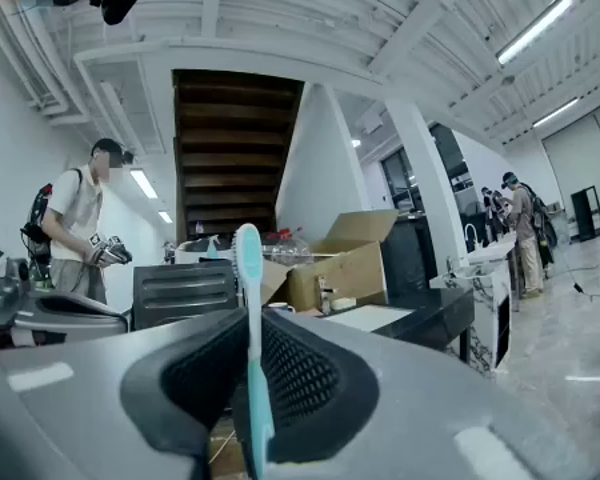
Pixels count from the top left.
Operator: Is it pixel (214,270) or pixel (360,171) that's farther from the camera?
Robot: pixel (360,171)
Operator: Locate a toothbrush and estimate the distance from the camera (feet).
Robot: (251,332), 0.4 feet
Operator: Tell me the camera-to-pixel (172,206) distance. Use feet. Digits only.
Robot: 12.2
